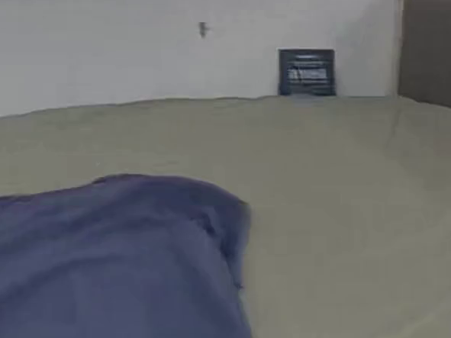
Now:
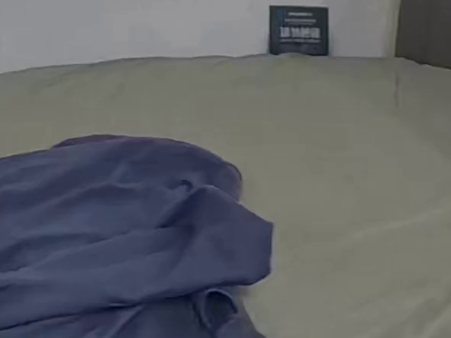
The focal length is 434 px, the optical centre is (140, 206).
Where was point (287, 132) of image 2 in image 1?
[290, 170]
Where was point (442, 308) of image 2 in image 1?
[416, 319]
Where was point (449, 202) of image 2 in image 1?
[431, 230]
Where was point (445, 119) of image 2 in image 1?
[435, 155]
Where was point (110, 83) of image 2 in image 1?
[132, 123]
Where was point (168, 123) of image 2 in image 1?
[185, 162]
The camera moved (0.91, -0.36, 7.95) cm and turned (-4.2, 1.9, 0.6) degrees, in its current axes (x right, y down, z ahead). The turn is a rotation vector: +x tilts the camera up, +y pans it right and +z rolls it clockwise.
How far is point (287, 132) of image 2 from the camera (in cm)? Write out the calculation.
Match in image 1: (290, 170)
Lens distortion: too large to triangulate
Depth by eye ≈ 57.4 cm
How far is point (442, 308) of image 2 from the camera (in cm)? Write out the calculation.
Match in image 1: (416, 319)
Lens distortion: too large to triangulate
Depth by eye ≈ 29.6 cm
